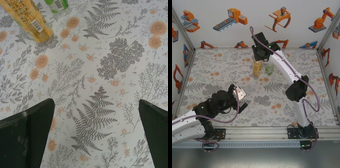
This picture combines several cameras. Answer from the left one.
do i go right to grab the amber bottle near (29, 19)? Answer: No
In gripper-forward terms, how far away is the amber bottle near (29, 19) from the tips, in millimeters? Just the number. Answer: 230
